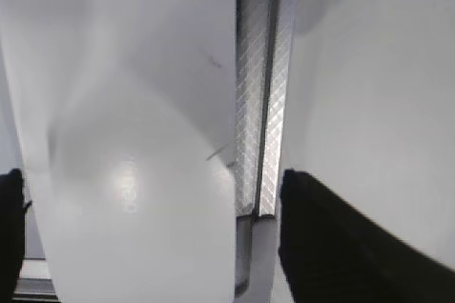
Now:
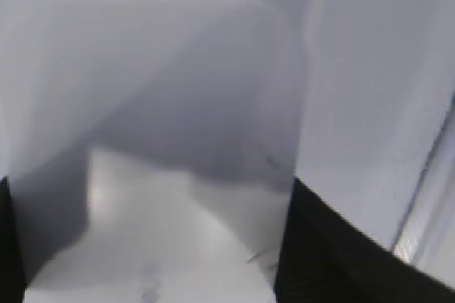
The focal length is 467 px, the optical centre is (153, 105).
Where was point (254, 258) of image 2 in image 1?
moved
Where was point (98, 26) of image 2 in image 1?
out of view
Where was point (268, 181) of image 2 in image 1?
moved
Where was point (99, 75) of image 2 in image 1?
out of view
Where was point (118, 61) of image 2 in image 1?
out of view
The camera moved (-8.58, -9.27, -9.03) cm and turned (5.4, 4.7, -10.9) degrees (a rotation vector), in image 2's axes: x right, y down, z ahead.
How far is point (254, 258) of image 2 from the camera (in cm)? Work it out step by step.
Match in image 1: it moved, so can't triangulate
Depth by eye: about 10.9 cm
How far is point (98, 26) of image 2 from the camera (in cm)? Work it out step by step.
Match in image 1: out of view, so can't triangulate
Depth by eye: about 8.9 cm
